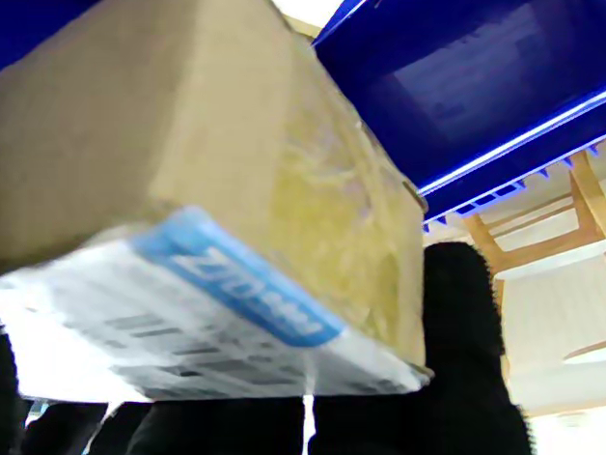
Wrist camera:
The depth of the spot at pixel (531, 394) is 23.1 in.
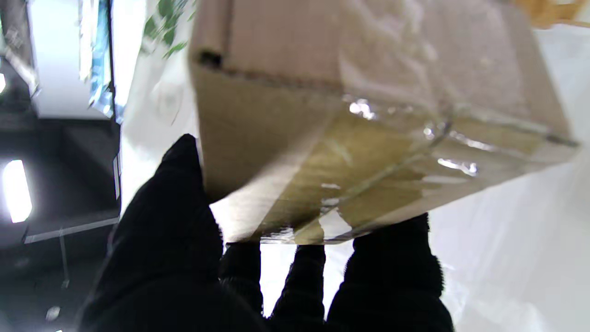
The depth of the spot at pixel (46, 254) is 102.3 in.
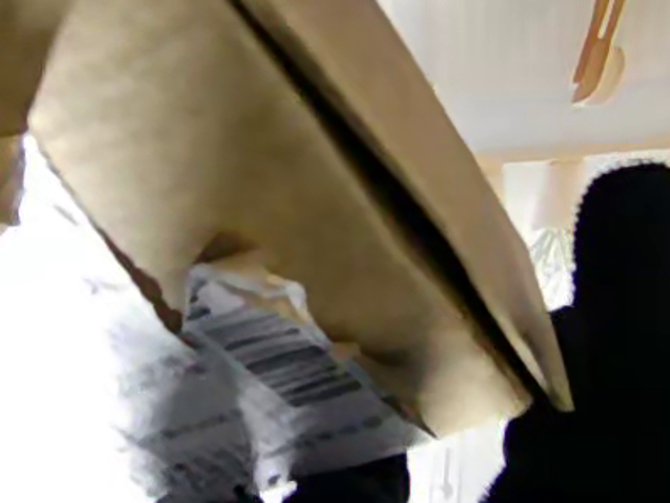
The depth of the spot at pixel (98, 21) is 3.3 in.
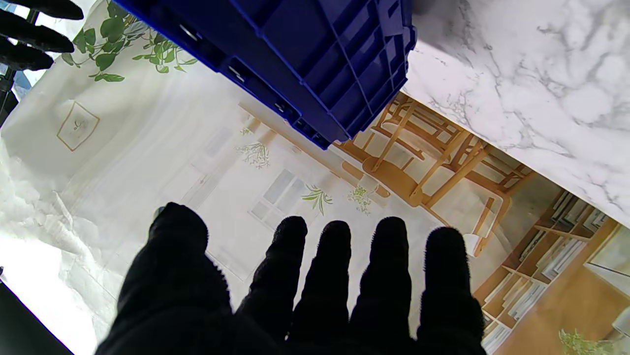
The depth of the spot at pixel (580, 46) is 6.4 in.
